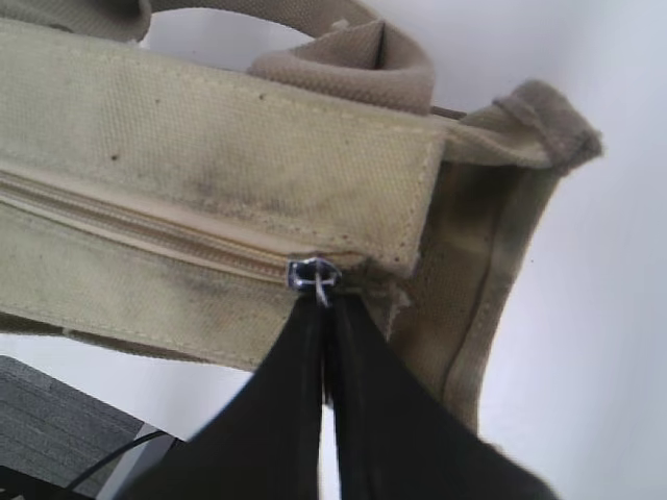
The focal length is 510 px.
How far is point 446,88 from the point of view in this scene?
0.951 feet

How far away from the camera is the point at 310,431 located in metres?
0.072

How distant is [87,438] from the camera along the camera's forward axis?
1.356m

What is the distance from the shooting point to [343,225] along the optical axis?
11.7 cm

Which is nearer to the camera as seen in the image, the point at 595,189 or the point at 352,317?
the point at 352,317

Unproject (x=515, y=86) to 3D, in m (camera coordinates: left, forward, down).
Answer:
(-0.098, 0.280, -0.079)

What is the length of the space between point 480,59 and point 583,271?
0.433ft

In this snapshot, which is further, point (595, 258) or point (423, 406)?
point (595, 258)

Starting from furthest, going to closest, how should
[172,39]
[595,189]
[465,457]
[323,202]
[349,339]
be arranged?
[172,39]
[595,189]
[323,202]
[349,339]
[465,457]

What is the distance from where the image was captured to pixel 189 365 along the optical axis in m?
0.382

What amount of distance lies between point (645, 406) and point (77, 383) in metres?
0.408

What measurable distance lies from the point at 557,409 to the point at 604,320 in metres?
0.064

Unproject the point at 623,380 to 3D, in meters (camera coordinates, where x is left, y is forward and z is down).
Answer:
(-0.167, 0.299, 0.087)

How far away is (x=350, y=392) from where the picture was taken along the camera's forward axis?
8.1 cm

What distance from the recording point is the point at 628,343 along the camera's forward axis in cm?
29.4

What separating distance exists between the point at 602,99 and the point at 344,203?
8.52 inches

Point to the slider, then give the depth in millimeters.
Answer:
(315, 275), 116 millimeters

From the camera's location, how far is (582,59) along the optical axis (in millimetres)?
269
